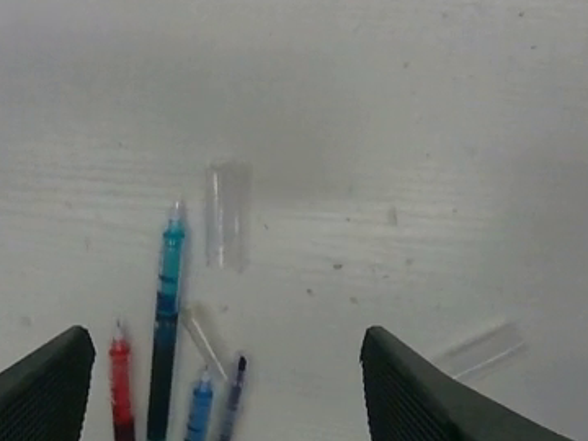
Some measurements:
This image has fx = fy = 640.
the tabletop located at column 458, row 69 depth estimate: 0.24 meters.
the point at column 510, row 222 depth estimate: 0.26 meters.
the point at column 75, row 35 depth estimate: 0.24 meters.
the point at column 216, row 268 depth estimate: 0.26 meters.
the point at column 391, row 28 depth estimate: 0.24 meters.
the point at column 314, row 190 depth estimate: 0.25 meters.
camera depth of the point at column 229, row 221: 0.26 meters.
